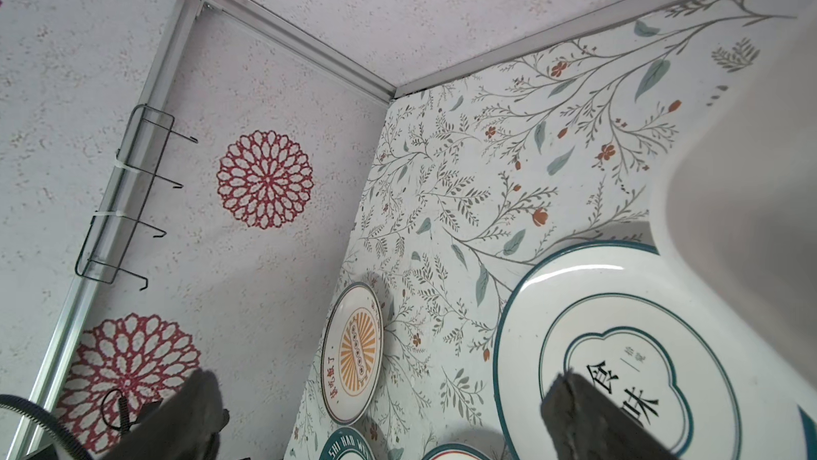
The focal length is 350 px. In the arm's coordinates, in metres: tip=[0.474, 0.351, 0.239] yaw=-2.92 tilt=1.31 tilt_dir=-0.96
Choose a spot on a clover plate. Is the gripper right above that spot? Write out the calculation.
Clover plate: pixel (650, 378)
Where the gripper would land: (709, 439)
Offset right in the picture ≈ -0.017 m
Offset up in the picture ≈ 0.031 m
Picture right, in the arm's axes = (cos(yaw), sin(yaw)) = (cos(-2.92), sin(-2.92)) = (-0.976, -0.220)
Picture up, in the arm's axes = (-sin(yaw), cos(yaw)) = (0.220, -0.976)
Move = offset right * picture right + offset up * picture up = -0.017 * (-0.976, -0.220) + 0.031 * (0.220, -0.976) = (0.023, -0.027) m
New position = tip + move = (0.474, 0.351) + (0.023, -0.027) = (0.497, 0.324) m
Distance to move = sqrt(0.023^2 + (-0.027)^2) = 0.035 m
Lined up (within 0.02 m)? 0.035 >= 0.02, so no
